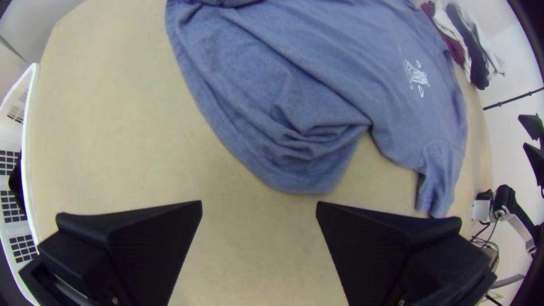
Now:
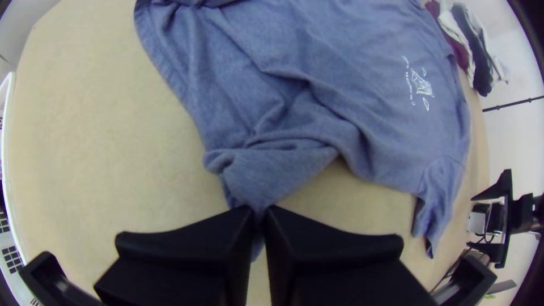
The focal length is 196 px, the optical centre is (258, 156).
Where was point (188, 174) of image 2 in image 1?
[217, 142]
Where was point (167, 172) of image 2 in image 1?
[198, 141]
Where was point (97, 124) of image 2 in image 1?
[133, 103]
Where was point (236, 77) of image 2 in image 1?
[255, 66]
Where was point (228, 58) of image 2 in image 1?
[248, 52]
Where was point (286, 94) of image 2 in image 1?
[296, 80]
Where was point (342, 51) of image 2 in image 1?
[341, 47]
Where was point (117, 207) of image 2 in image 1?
[147, 174]
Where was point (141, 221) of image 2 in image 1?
[170, 185]
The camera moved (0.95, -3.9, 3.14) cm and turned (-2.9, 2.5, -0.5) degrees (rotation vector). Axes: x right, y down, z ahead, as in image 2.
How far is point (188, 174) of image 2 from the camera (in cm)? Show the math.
Match in image 1: (217, 142)
Lens distortion: small
With the camera's turn undone = (217, 142) rotated by (2.9, -2.5, 0.5) degrees = (208, 131)
Shift in y = 131 − 174 = -43 px
Pixels from centre = 131 − 156 = -25 px
Depth = (focal length × move down − pixels from centre × move ahead) / shift = (196 × (-3.9) − (-25) × 3.14) / (-43) = (-764.4 − (-78.5)) / (-43) = -685.9 / (-43) = 16.0 cm
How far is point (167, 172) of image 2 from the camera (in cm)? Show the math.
Match in image 1: (198, 141)
Lens distortion: too large to triangulate
Estimated depth ≈ 15.4 cm
